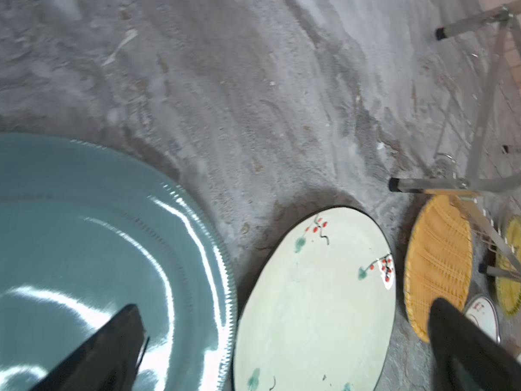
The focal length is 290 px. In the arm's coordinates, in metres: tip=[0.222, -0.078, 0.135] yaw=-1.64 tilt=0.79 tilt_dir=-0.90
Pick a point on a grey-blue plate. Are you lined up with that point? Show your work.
Grey-blue plate: pixel (33, 231)
Spot straight below the gripper: (171, 241)
Gap right in the picture ≈ -0.070 m
Gap up in the picture ≈ 0.015 m
Picture right, in the arm's axes = (cos(yaw), sin(yaw)) = (cos(-1.64), sin(-1.64)) = (-0.069, -0.998)
Picture up, in the arm's axes = (-sin(yaw), cos(yaw)) = (0.998, -0.069)
Move = gap right · picture right + gap up · picture up = -0.070 · (-0.069, -0.998) + 0.015 · (0.998, -0.069) = (0.020, 0.069) m
Target = tip + move = (0.222, -0.078) + (0.020, 0.069) = (0.242, -0.009) m
Distance to move = √(0.020² + 0.069²) = 0.072 m
Lined up (within 0.02 m)? 0.072 ≥ 0.02, so no
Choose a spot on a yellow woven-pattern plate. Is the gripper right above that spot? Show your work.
Yellow woven-pattern plate: pixel (440, 248)
Spot straight below the gripper: (171, 241)
Gap right in the picture ≈ 0.351 m
Gap up in the picture ≈ -0.064 m
Picture right, in the arm's axes = (cos(yaw), sin(yaw)) = (cos(-1.64), sin(-1.64)) = (-0.069, -0.998)
Picture up, in the arm's axes = (-sin(yaw), cos(yaw)) = (0.998, -0.069)
Move = gap right · picture right + gap up · picture up = 0.351 · (-0.069, -0.998) + (-0.064) · (0.998, -0.069) = (-0.088, -0.346) m
Target = tip + move = (0.222, -0.078) + (-0.088, -0.346) = (0.134, -0.424) m
Distance to move = √((-0.088)² + (-0.346)²) = 0.357 m
Lined up (within 0.02 m)? 0.357 ≥ 0.02, so no
